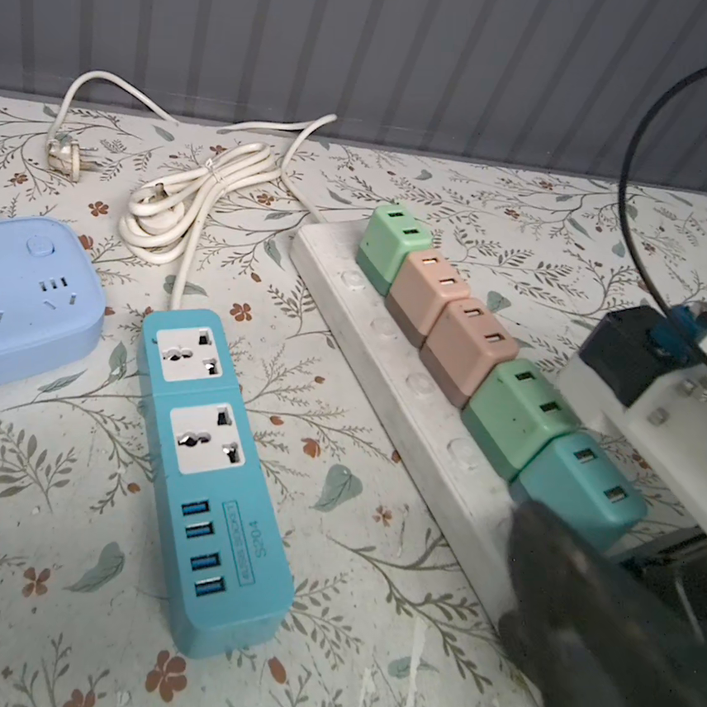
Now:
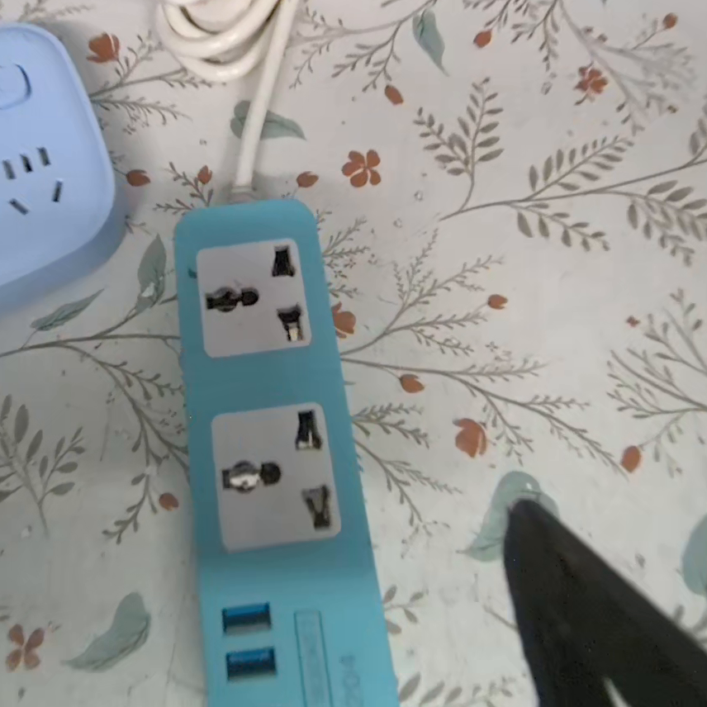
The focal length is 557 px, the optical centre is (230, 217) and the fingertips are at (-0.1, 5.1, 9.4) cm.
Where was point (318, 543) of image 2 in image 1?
[233, 469]
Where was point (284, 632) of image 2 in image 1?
[217, 513]
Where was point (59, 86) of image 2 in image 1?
[72, 248]
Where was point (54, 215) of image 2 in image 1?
[71, 311]
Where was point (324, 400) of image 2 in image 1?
[232, 403]
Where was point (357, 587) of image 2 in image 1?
[257, 491]
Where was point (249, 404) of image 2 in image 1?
[191, 404]
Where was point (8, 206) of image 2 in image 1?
[43, 304]
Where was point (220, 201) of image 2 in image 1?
[165, 313]
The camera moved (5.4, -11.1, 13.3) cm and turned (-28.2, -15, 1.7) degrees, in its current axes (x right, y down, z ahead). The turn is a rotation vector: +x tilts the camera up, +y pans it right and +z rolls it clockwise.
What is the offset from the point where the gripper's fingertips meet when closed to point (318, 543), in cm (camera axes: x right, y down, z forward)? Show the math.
Same point in image 1: (233, 469)
Lens distortion: small
Corrected for the turn = (233, 469) rotated by (28.2, 15, -1.7) degrees = (382, 179)
Disparity in y = 179 - 543 = -364 px
Pixels from centre = 179 - 217 = -38 px
Depth = (focal length * move down - pixels from centre * move ahead) / disparity = (557 * (-11.1) - (-38) * 13.3) / (-364) = (-6182.7 - (-505.4)) / (-364) = -5677.3 / (-364) = 15.6 cm
Right of the camera ≈ 2.4 cm
Down from the camera ≈ 8.5 cm
Offset = (right, down, depth) - fingertips = (2.4, 8.5, 15.6) - (-0.1, 5.1, 9.4) = (2.5, 3.4, 6.2) cm
Between the fingers? no
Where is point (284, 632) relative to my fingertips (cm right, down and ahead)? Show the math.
Same point in image 1: (217, 513)
Lens distortion: small
Corrected for the turn = (217, 513) rotated by (28.2, 15, -1.7) degrees = (365, 215)
Disparity in y = 215 - 632 = -417 px
Pixels from centre = 215 - 217 = -2 px
Depth = (focal length * move down - pixels from centre * move ahead) / disparity = (557 * (-11.1) - (-2) * 13.3) / (-417) = (-6182.7 - (-26.6)) / (-417) = -6156.1 / (-417) = 14.8 cm
Right of the camera ≈ 1.4 cm
Down from the camera ≈ 10.3 cm
Offset = (right, down, depth) - fingertips = (1.4, 10.3, 14.8) - (-0.1, 5.1, 9.4) = (1.5, 5.2, 5.4) cm
Between the fingers? no
